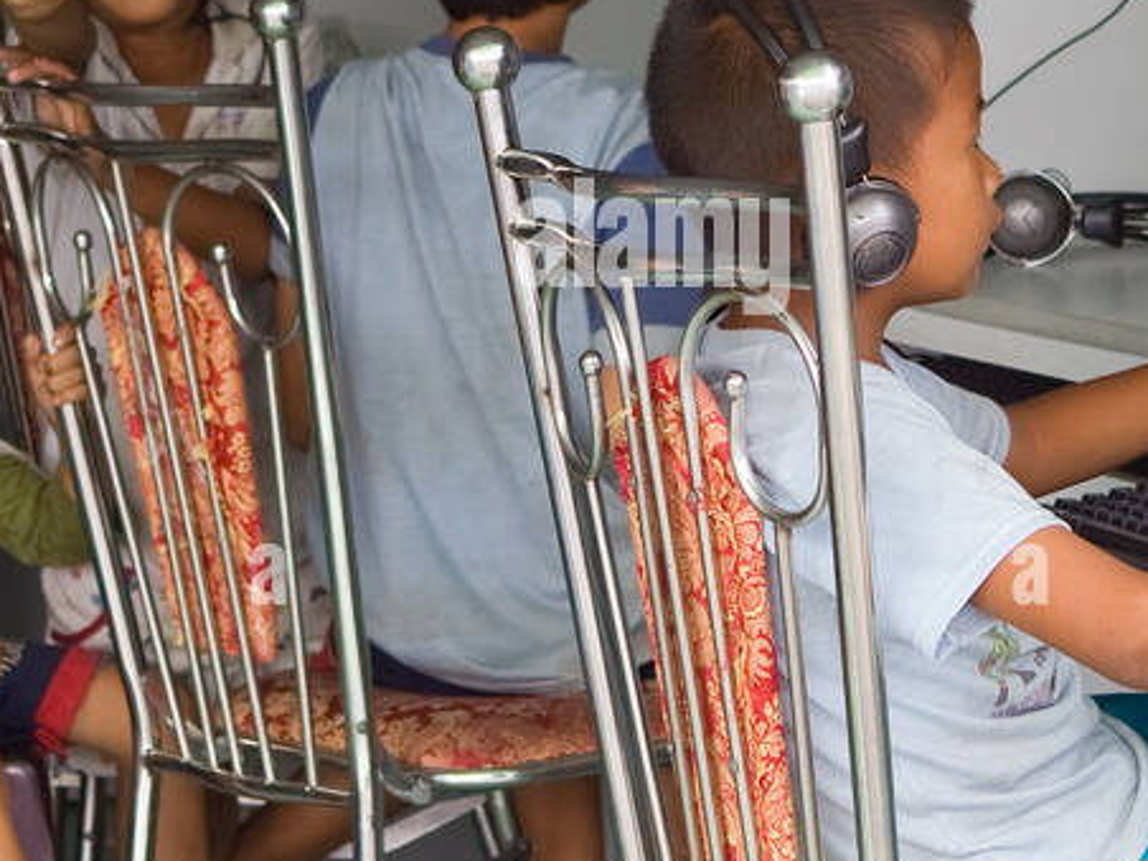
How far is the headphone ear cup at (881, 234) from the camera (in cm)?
180.2
